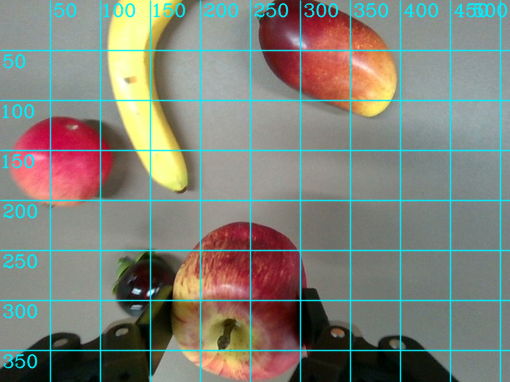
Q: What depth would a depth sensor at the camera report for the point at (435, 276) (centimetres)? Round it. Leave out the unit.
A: 32
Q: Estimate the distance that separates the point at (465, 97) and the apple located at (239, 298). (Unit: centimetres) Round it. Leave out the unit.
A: 28
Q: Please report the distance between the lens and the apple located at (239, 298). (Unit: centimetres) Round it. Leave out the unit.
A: 13
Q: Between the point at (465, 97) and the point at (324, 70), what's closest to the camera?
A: point at (324, 70)
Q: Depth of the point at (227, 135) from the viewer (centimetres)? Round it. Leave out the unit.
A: 30
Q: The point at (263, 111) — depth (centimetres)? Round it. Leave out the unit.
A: 29
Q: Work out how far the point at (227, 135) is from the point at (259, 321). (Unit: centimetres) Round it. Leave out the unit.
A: 21
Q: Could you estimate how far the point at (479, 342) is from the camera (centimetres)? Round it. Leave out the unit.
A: 34
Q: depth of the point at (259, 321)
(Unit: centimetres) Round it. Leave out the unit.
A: 13
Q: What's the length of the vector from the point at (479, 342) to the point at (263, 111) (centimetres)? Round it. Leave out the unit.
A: 35
